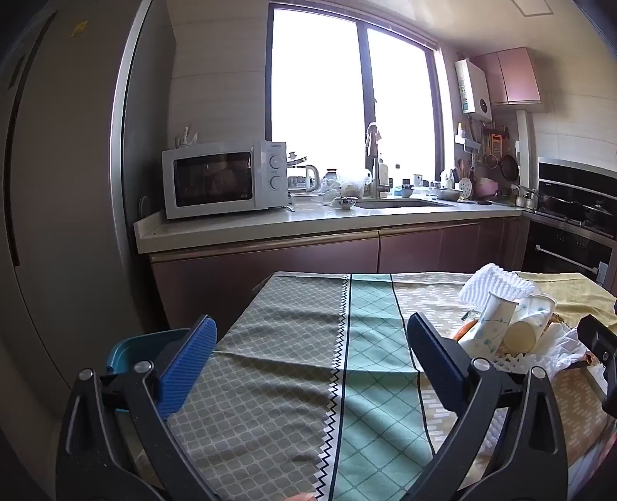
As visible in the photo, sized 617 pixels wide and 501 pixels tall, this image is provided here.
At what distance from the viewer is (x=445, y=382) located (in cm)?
6.7

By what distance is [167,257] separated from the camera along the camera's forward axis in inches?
23.01

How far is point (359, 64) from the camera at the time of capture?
125.0 cm

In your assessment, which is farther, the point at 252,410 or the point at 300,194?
the point at 300,194

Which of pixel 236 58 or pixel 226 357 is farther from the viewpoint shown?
pixel 236 58

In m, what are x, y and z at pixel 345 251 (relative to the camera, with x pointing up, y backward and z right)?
(-0.010, -0.763, 0.109)

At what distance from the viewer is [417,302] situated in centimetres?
36.7

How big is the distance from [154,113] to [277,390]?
38.15 inches

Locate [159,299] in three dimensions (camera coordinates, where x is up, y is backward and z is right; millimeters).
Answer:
(-170, -661, -507)

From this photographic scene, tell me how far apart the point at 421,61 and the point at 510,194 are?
139.3 centimetres

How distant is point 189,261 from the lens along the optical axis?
1.996 feet

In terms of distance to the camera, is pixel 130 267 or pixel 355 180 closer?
pixel 130 267

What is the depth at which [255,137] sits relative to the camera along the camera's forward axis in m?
1.092

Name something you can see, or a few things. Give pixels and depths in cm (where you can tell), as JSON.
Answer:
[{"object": "fridge", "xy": [58, 193]}, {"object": "blue bin", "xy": [133, 353], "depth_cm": 33.8}, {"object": "patterned cloth", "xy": [309, 320], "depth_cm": 33.3}, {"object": "cups", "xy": [492, 328], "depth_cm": 20.1}]

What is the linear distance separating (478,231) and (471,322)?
3.354ft

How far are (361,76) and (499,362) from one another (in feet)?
5.561

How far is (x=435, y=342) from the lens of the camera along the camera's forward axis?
3.17 inches

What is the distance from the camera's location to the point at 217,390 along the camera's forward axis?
200mm
